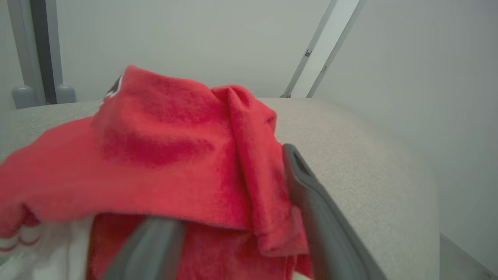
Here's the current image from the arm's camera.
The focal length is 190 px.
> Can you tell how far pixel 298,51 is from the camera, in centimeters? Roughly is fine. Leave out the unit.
102
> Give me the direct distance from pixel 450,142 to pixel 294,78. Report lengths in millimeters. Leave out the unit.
788
